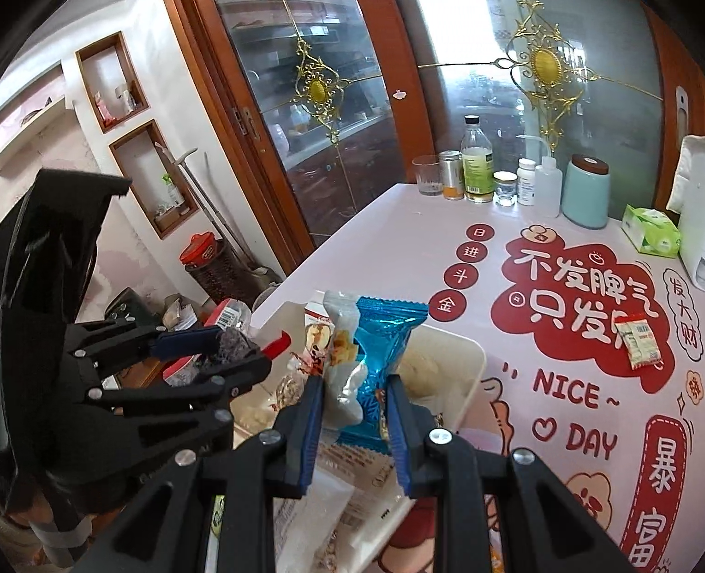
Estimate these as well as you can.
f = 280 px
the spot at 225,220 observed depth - 1401 mm.
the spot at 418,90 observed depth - 547 mm.
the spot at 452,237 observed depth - 509 mm.
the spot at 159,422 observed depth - 78 mm.
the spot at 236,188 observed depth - 1218 mm.
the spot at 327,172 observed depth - 961 mm.
